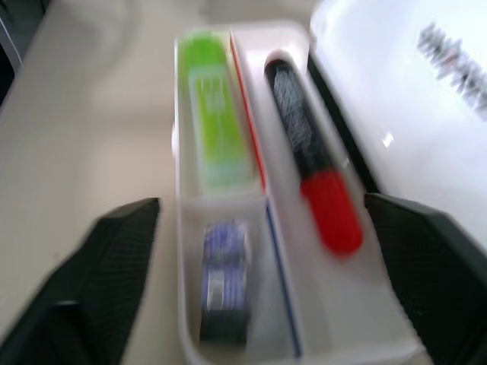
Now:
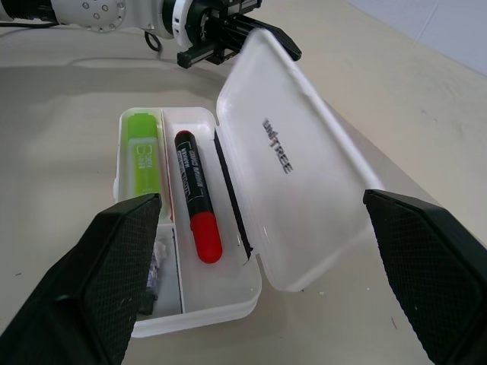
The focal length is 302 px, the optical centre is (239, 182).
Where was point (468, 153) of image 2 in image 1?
out of view
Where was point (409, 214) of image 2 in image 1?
on the gripper
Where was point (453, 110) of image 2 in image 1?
out of view
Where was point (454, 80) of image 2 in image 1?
out of view
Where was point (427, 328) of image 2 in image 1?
on the gripper
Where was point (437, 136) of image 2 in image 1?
out of view
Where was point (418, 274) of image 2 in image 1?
on the gripper
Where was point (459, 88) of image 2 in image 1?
out of view
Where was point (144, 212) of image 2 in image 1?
on the gripper
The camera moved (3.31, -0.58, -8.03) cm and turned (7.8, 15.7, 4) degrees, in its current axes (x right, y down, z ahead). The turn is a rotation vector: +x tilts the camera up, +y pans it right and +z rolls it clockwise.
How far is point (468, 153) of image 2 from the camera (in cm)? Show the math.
Match in image 1: out of view, so can't triangulate
Depth by eye ≈ 36.0 cm
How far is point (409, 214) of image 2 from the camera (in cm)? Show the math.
Match in image 1: it moves with the camera, so can't triangulate
Depth by eye ≈ 7.6 cm
